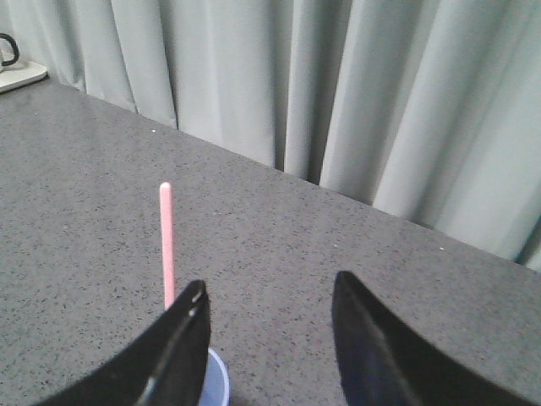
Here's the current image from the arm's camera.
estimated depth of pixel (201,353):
9.6 centimetres.
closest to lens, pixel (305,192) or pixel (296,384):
Pixel (296,384).
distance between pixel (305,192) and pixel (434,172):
17.4 centimetres.
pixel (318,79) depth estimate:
56.3 centimetres.
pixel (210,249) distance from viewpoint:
49.9 centimetres.
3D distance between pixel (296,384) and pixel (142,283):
19.4 centimetres.
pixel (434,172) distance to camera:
54.1 centimetres.
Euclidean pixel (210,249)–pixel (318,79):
26.9 centimetres.
